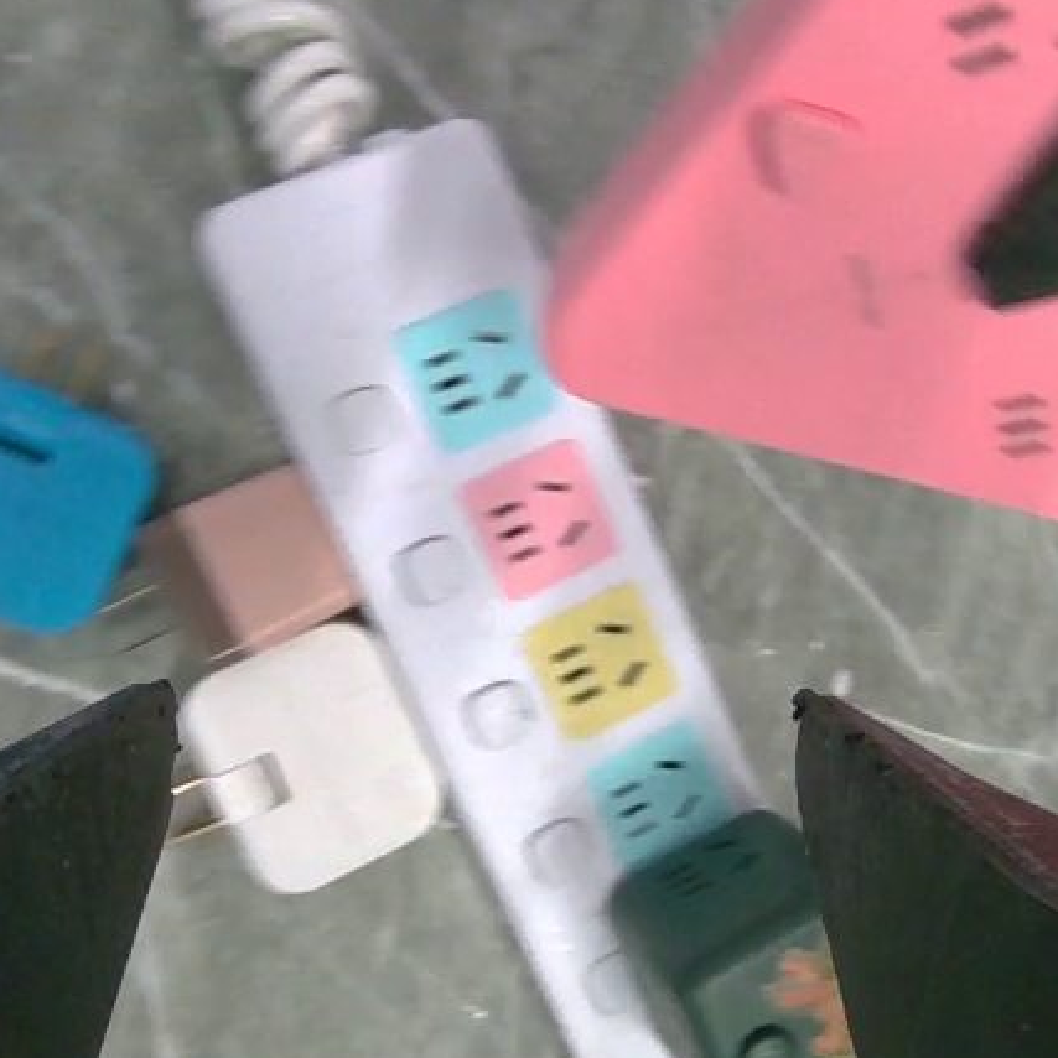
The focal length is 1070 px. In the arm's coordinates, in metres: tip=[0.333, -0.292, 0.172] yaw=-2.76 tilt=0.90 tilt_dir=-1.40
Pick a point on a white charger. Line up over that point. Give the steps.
White charger: at (298, 727)
Where the gripper would land: (372, 642)
Error right in the image ~ -0.019 m
Error up in the image ~ -0.023 m
Image right, in the arm's axes = (cos(yaw), sin(yaw)) = (cos(-2.76), sin(-2.76)) = (-0.928, -0.372)
Image up, in the arm's axes = (-sin(yaw), cos(yaw)) = (0.372, -0.928)
Move = error right * image right + error up * image up = -0.019 * (-0.928, -0.372) + (-0.023) * (0.372, -0.928) = (0.009, 0.028) m
Target = tip + move = (0.333, -0.292) + (0.009, 0.028) = (0.342, -0.264) m
Distance to move = sqrt(0.009**2 + 0.028**2) = 0.029 m
Lined up already (within 0.02 m)? 0.029 >= 0.02, so no
